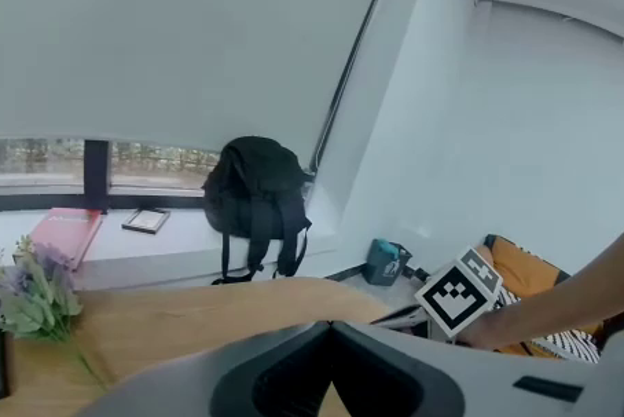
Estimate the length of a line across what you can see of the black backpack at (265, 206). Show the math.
True size ~ 35.0 cm
Opposite edges: (206, 213), (303, 202)
Apparent size = sqrt((303 - 206)**2 + (213 - 202)**2) = 98 px
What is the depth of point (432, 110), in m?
1.185
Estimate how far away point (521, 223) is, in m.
1.191
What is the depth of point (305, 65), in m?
0.720
